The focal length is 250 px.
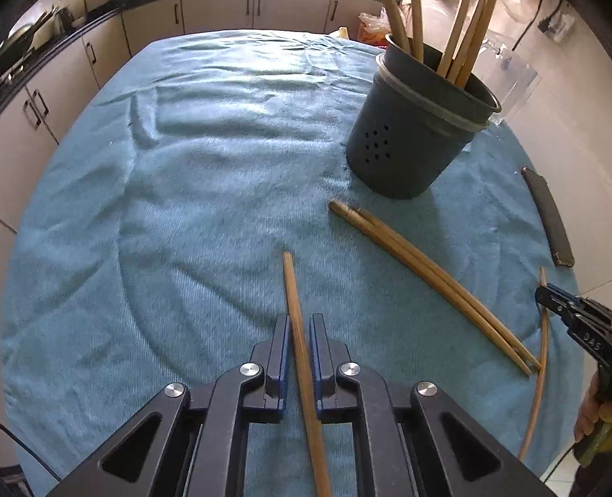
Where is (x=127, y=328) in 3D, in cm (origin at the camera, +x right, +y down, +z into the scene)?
(-10.2, 4.5, 10.7)

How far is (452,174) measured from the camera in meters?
0.204

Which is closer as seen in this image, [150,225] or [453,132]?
[453,132]

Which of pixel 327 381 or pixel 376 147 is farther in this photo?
pixel 376 147

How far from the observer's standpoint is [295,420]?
106 mm

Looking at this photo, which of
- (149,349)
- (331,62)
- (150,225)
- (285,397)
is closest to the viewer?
(285,397)

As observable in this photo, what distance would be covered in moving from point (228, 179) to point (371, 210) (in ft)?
0.328

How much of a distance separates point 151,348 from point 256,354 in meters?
0.067

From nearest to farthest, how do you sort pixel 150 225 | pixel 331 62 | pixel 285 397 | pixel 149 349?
pixel 285 397, pixel 149 349, pixel 150 225, pixel 331 62

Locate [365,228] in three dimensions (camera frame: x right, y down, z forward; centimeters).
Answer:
(3.8, -1.3, 15.4)

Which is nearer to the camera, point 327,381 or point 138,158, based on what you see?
point 327,381

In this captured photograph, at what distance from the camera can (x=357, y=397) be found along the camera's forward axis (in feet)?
0.223

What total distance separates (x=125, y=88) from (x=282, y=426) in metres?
0.367

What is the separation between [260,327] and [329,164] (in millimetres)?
123

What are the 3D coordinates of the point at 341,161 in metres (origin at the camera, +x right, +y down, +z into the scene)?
(0.027, -0.066, 0.179)

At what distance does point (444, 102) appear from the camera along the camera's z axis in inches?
3.72

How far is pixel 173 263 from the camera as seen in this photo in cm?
12.8

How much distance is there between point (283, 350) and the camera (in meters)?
0.095

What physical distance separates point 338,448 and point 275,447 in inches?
1.38

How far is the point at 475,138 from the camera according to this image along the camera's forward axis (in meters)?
0.252

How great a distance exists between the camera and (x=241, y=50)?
24.9cm

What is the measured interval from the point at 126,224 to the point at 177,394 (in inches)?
4.85

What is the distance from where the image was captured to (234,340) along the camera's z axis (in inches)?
4.65
